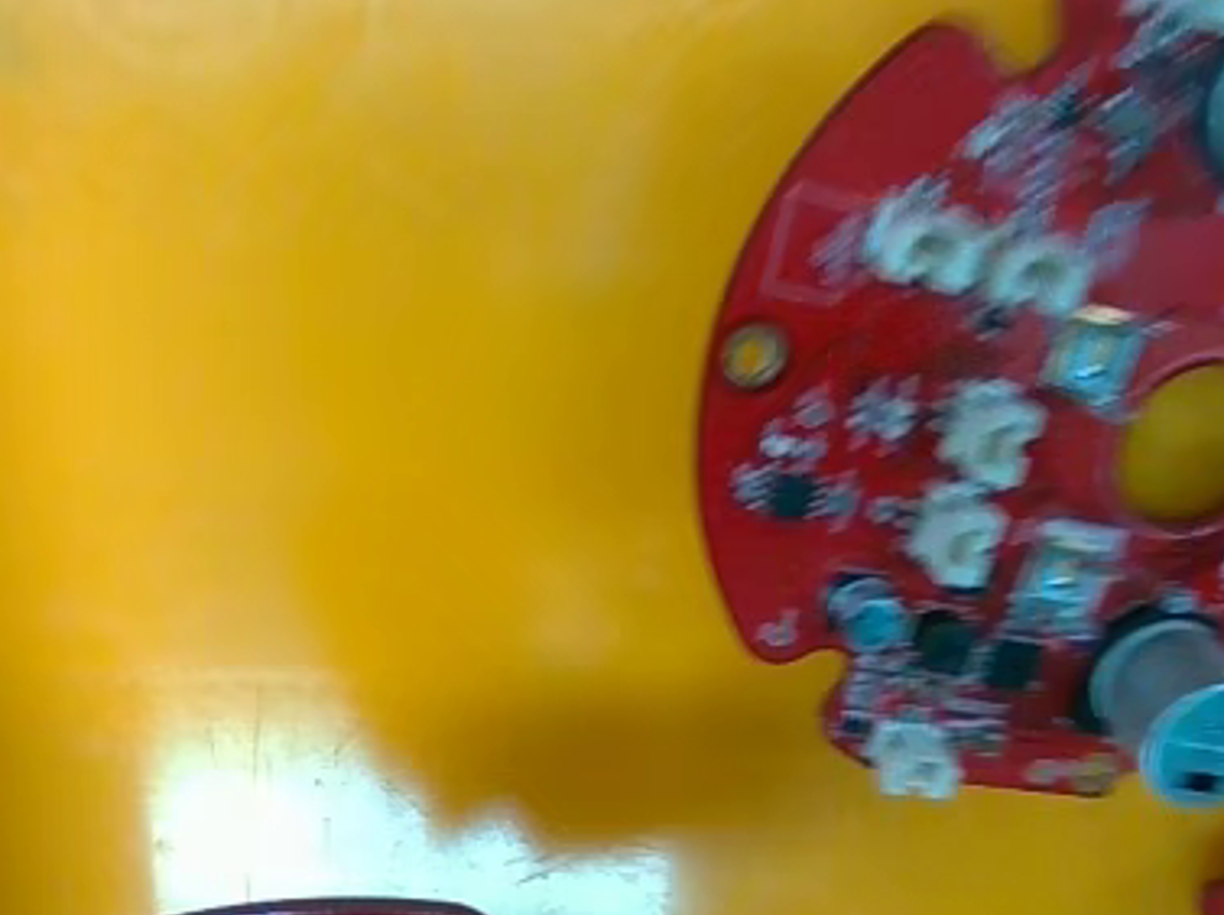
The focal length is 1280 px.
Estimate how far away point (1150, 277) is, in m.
0.125
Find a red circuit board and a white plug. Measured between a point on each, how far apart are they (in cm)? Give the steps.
Red circuit board: pixel (826, 465), depth ≈ 13.1 cm
White plug: pixel (962, 540), depth ≈ 13.0 cm
Offset in the image plane ≈ 1.6 cm
Depth offset = 13.1 - 13.0 = 0.1 cm
Total distance = sqrt(offset in the image plane^2 + depth offset^2) = sqrt(1.6^2 + 0.1^2) = 1.6 cm
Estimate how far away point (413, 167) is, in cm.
12.5
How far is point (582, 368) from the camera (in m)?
0.135
